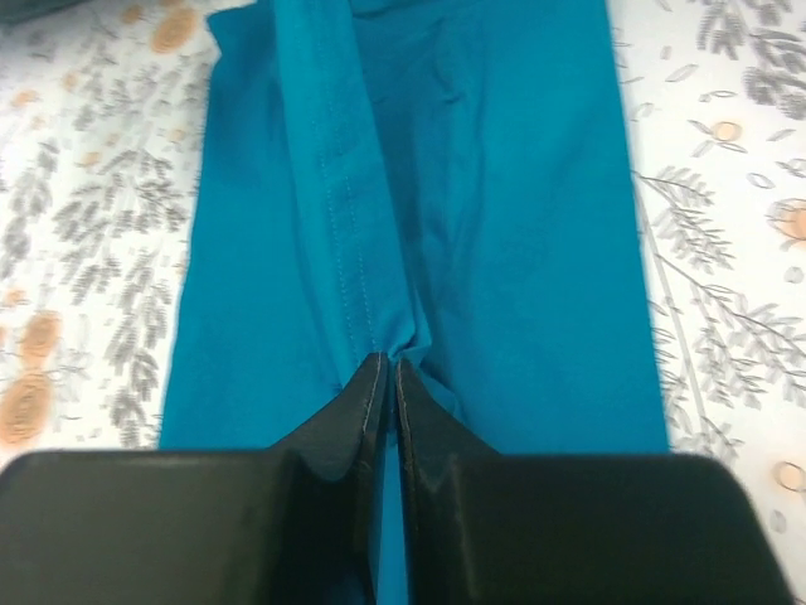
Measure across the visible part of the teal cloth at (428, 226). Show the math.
True size ≈ 21.2 cm
Opposite edges: (194, 226), (635, 226)
Apparent size = 635 − 194 = 441 px
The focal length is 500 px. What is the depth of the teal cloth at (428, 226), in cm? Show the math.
Distance from the camera = focal length × true size / apparent size = 500 × 21.2 / 441 = 24.0 cm
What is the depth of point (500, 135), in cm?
22.4
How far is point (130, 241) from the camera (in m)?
0.28
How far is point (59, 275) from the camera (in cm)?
29.1
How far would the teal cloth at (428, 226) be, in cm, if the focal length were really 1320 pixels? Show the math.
Distance from the camera = focal length × true size / apparent size = 1320 × 21.2 / 441 = 63.5 cm
